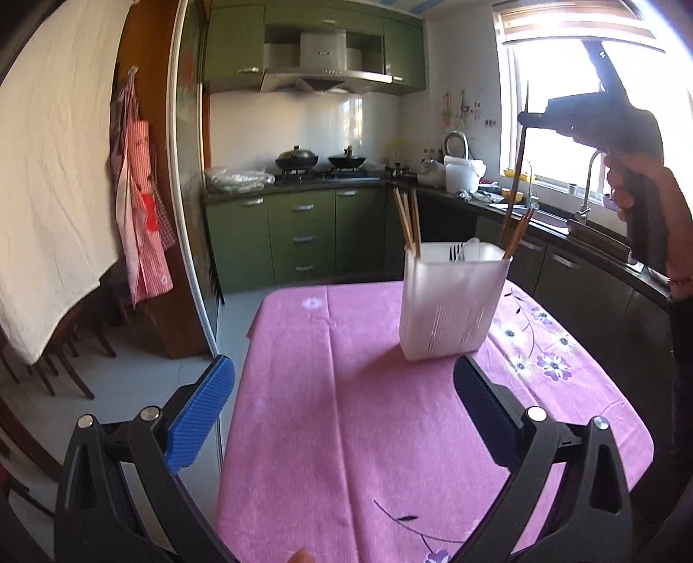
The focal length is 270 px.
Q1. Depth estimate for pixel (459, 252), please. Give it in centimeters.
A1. It's roughly 35.2 cm from the lens.

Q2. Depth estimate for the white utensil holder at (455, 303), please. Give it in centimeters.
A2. It's roughly 32.2 cm from the lens.

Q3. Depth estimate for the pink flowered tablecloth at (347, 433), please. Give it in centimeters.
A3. It's roughly 26.6 cm from the lens.

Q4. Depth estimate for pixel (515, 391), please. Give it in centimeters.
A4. It's roughly 29.3 cm from the lens.

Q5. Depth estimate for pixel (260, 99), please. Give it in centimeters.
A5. It's roughly 170.6 cm from the lens.

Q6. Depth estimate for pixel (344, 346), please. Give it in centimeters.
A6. It's roughly 40.1 cm from the lens.

